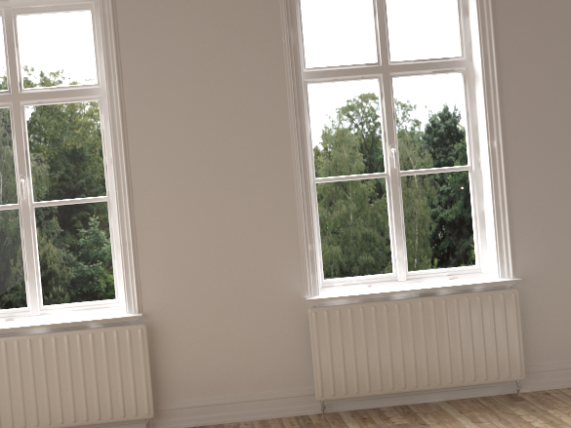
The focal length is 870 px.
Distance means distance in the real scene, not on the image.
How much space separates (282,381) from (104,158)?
1645 mm

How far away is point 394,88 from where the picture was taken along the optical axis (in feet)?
17.1

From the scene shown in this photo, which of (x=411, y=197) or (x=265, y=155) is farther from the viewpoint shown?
(x=411, y=197)

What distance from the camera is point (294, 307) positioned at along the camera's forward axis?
496 centimetres

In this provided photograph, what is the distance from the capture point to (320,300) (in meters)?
4.91

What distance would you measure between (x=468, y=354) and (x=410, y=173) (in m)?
1.10

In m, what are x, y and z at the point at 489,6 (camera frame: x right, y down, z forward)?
(1.17, -1.20, 5.06)

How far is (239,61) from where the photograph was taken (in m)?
4.87

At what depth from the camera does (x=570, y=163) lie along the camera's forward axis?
16.9ft

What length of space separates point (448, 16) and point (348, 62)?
0.67 m

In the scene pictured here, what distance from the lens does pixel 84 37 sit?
4960 mm

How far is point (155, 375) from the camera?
4869 millimetres

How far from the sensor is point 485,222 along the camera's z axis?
5.26 m

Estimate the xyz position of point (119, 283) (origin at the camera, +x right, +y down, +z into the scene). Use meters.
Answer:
(-0.97, 0.40, 5.00)

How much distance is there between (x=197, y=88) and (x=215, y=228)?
0.80 meters

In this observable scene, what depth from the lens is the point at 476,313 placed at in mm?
5021

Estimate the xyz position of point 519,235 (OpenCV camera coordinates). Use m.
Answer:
(1.36, 0.12, 5.12)

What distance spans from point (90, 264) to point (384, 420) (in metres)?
1.88

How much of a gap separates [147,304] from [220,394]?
66cm

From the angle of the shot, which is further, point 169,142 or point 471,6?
point 471,6
